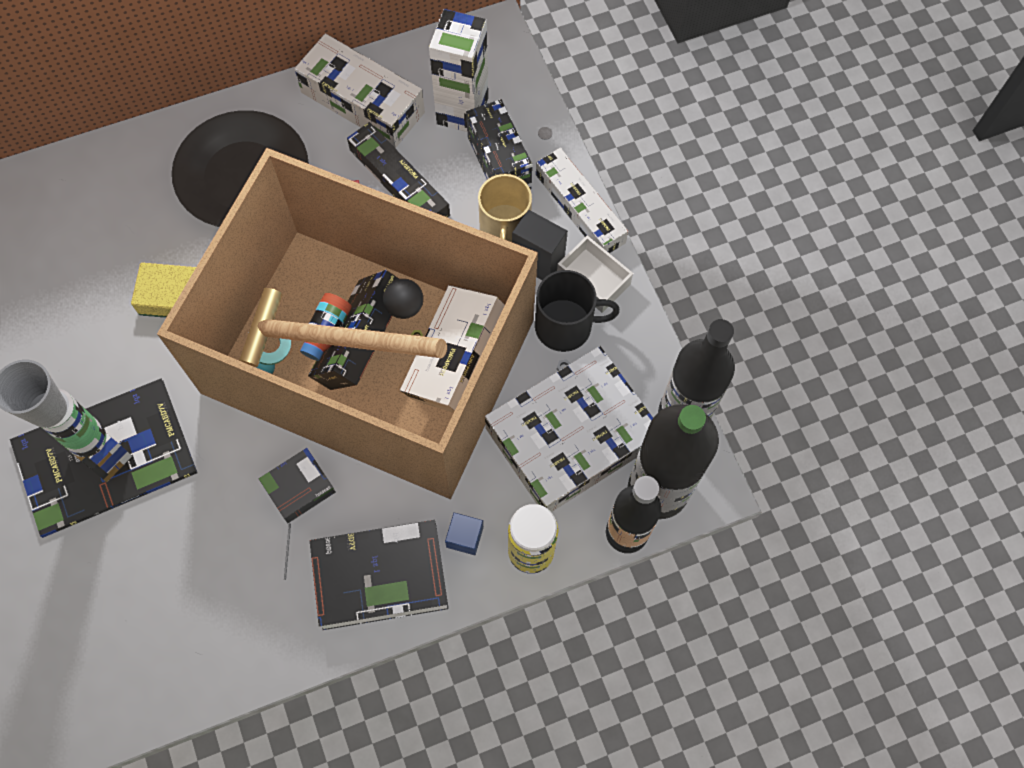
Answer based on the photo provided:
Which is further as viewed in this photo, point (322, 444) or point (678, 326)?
point (678, 326)

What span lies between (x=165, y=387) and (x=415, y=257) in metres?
0.411

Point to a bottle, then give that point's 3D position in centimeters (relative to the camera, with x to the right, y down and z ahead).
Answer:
(326, 316), at (-26.1, -9.5, 158.7)

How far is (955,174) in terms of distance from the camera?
2730 millimetres

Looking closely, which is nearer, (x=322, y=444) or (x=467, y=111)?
(x=322, y=444)

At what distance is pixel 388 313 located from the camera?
1596mm

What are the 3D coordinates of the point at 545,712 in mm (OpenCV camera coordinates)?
(68, 665, 2280)

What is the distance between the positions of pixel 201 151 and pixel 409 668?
44.32 inches

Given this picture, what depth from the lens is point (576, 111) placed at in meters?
2.787

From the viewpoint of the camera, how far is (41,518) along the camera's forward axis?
61.52 inches

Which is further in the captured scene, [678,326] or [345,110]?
[678,326]

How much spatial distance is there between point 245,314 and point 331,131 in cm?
34.7

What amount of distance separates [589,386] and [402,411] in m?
0.273

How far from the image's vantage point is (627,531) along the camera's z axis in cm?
144.9

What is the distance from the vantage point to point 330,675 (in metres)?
1.499

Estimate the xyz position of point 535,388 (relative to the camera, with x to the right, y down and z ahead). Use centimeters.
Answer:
(3.3, 0.6, 158.3)

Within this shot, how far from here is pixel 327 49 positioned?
1.776m

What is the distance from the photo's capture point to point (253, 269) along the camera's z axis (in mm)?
1625
